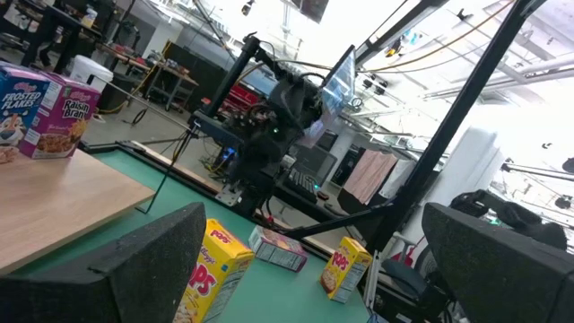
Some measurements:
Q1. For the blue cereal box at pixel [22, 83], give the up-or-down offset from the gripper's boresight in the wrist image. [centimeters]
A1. up by 2.8 centimetres

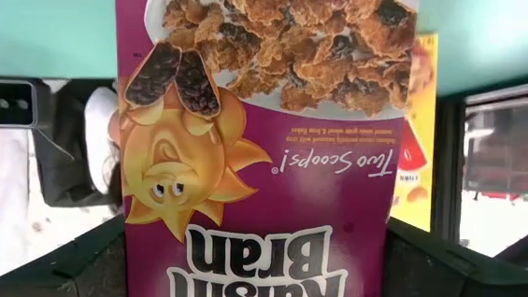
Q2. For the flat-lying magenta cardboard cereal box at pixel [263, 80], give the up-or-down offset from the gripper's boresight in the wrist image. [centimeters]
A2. up by 5.0 centimetres

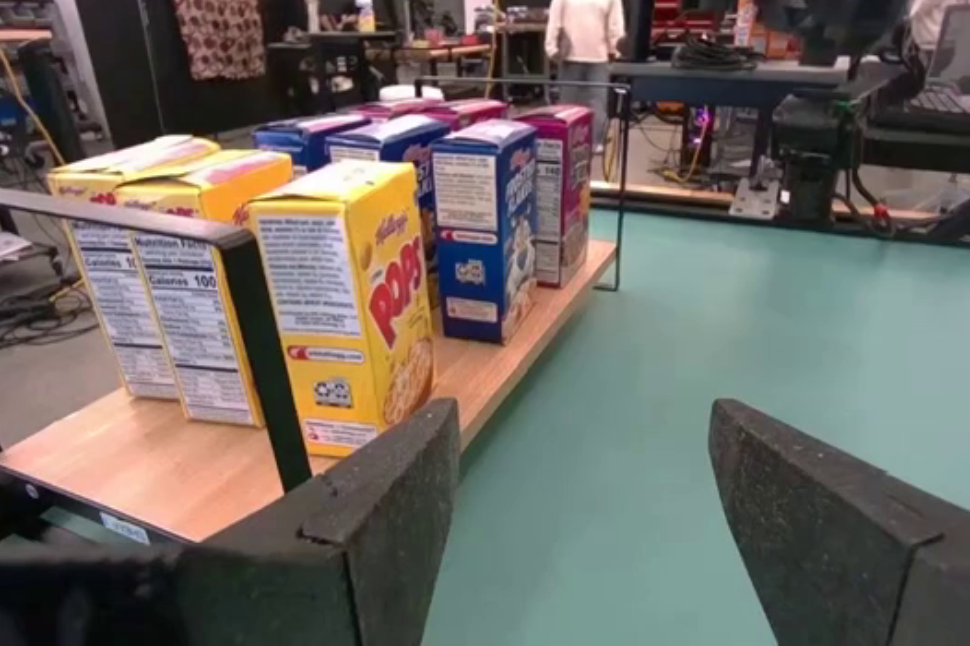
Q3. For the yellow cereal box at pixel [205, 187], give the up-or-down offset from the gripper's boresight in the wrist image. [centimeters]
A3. up by 2.3 centimetres

